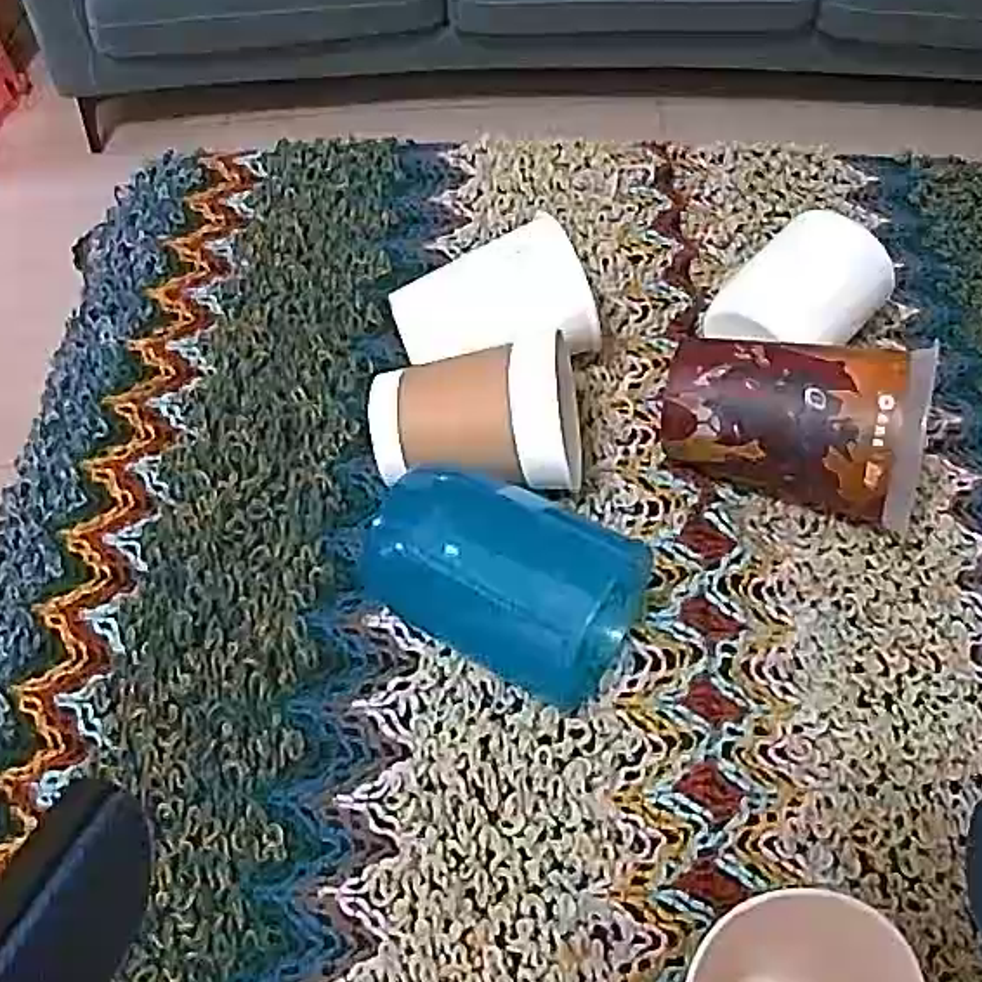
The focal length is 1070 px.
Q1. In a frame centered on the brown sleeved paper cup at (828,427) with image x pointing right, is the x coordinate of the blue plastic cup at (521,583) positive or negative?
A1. negative

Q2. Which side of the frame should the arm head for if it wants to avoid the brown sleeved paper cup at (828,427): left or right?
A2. left

